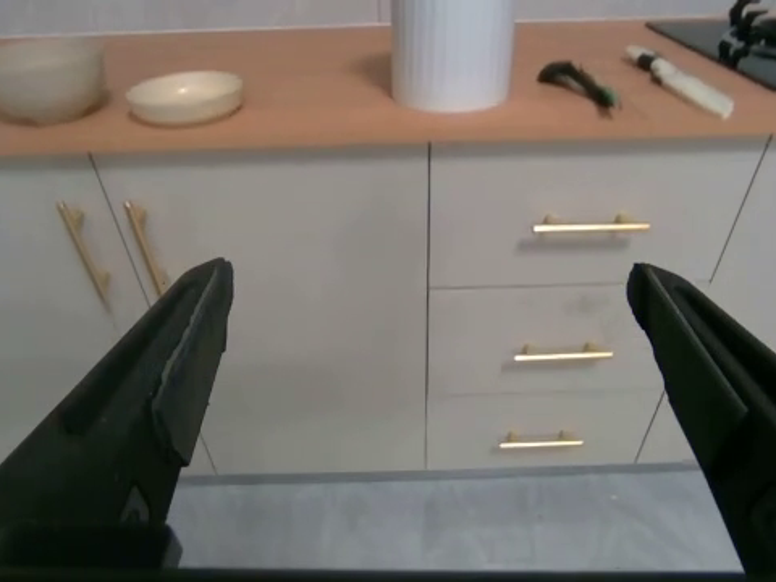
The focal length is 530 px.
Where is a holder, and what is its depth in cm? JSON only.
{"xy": [450, 52], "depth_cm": 53.4}
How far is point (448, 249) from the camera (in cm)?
65.3
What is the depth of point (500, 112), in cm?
57.0
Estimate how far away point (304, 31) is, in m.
0.962
